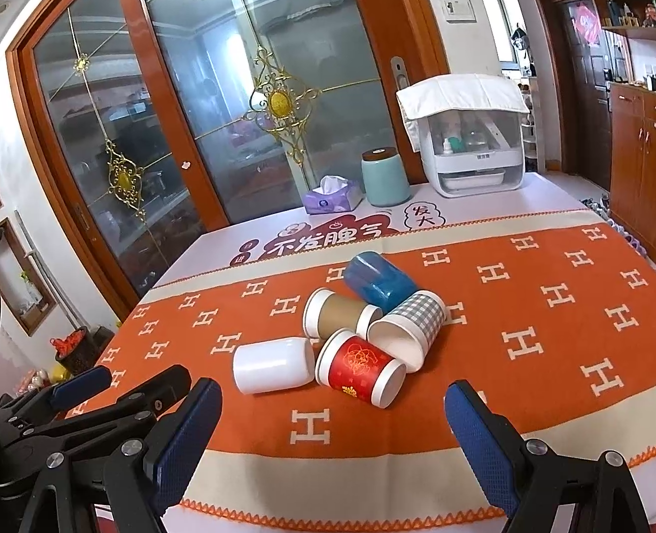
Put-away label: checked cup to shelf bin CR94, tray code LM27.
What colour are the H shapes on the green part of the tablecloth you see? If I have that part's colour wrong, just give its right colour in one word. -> Orange
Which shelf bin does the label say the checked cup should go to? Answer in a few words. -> Shelf bin CR94
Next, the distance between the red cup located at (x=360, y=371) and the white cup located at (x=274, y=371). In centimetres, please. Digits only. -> 11.3
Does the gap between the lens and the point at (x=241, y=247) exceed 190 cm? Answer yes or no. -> No
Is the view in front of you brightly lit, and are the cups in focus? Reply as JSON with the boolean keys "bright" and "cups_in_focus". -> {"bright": true, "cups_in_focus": true}
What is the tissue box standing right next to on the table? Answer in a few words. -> A teal container with a brown lid
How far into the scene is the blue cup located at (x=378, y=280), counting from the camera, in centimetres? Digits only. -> 43.6
